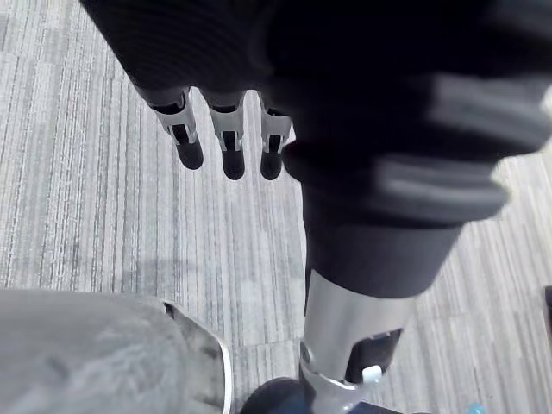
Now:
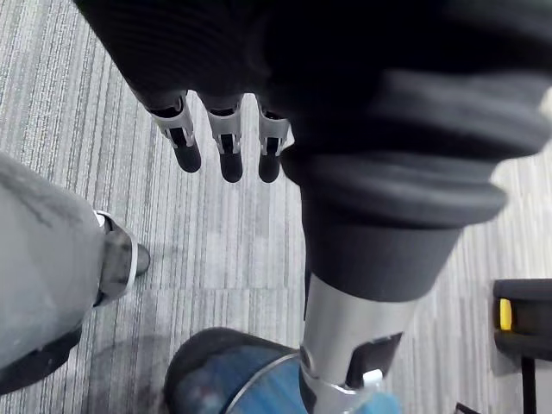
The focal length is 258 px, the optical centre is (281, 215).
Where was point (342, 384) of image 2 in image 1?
on the gripper
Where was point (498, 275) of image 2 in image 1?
[547, 281]
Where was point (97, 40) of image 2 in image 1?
[112, 101]
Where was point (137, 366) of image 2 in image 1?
out of view
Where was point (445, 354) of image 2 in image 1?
[510, 379]
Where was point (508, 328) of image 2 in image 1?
out of view
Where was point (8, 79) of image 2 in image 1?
[23, 152]
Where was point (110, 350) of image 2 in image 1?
out of view
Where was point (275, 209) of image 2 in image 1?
hidden
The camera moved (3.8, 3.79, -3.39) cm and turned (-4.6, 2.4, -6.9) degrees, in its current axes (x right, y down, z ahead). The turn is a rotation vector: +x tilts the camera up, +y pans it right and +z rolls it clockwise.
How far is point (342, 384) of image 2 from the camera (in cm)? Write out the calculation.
Match in image 1: it moves with the camera, so can't triangulate
Depth by eye ≈ 9.0 cm
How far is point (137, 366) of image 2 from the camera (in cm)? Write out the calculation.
Match in image 1: out of view, so can't triangulate
Depth by eye ≈ 41.7 cm
